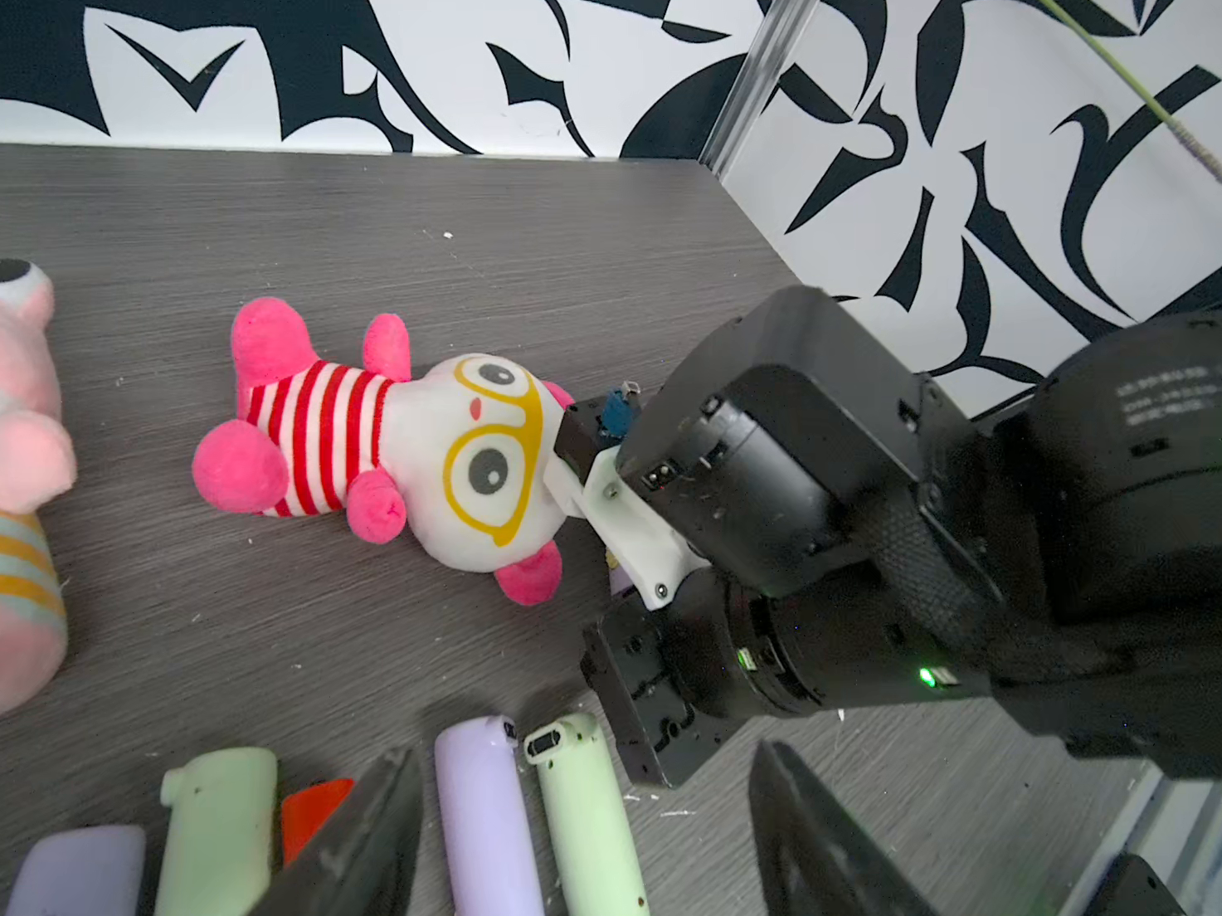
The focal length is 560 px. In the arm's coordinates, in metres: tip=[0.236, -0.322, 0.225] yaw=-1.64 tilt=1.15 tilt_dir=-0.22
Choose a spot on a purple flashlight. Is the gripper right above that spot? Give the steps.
Purple flashlight: at (486, 845)
Spot straight below the gripper: (426, 867)
Offset right in the picture ~ 0.020 m
Offset up in the picture ~ 0.006 m
Picture right, in the arm's axes = (cos(yaw), sin(yaw)) = (cos(-1.64), sin(-1.64)) = (-0.069, -0.998)
Picture up, in the arm's axes = (-sin(yaw), cos(yaw)) = (0.998, -0.069)
Move = offset right * picture right + offset up * picture up = 0.020 * (-0.069, -0.998) + 0.006 * (0.998, -0.069) = (0.005, -0.020) m
Goal = tip + move = (0.236, -0.322) + (0.005, -0.020) = (0.241, -0.342) m
Distance to move = sqrt(0.005**2 + (-0.020)**2) = 0.021 m
Lined up (within 0.02 m)? 0.021 >= 0.02, so no
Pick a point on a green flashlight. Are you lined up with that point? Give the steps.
Green flashlight: at (590, 845)
Spot straight below the gripper: (426, 867)
Offset right in the picture ~ 0.069 m
Offset up in the picture ~ 0.008 m
Picture right, in the arm's axes = (cos(yaw), sin(yaw)) = (cos(-1.64), sin(-1.64)) = (-0.069, -0.998)
Picture up, in the arm's axes = (-sin(yaw), cos(yaw)) = (0.998, -0.069)
Move = offset right * picture right + offset up * picture up = 0.069 * (-0.069, -0.998) + 0.008 * (0.998, -0.069) = (0.003, -0.069) m
Goal = tip + move = (0.236, -0.322) + (0.003, -0.069) = (0.239, -0.391) m
Distance to move = sqrt(0.003**2 + (-0.069)**2) = 0.069 m
Lined up (within 0.02 m)? 0.069 >= 0.02, so no
